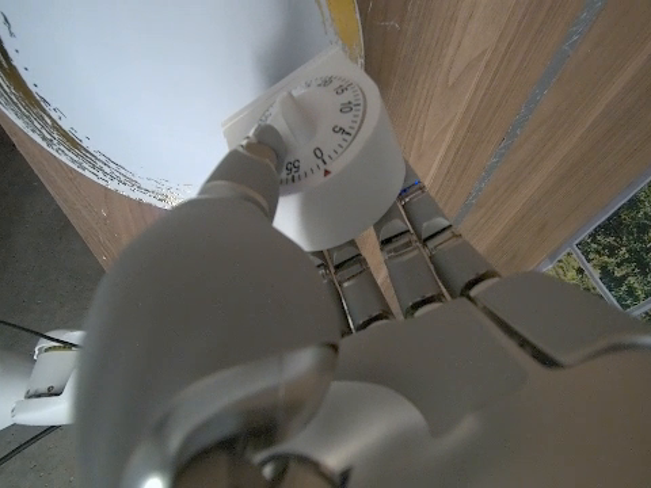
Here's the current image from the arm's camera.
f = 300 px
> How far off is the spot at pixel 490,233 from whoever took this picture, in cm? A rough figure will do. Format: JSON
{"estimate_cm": 47}
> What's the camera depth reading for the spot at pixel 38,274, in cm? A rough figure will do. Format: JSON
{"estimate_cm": 94}
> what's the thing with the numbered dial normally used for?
timing things, like cooking
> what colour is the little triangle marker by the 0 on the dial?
red
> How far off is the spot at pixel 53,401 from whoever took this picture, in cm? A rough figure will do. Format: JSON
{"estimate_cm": 31}
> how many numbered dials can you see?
there's just one numbered dial.
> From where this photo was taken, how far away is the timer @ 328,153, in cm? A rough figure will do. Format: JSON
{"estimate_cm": 12}
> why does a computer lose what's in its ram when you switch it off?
ordinary ram needs constant power to hold its data, so it's gone once the power is cut.
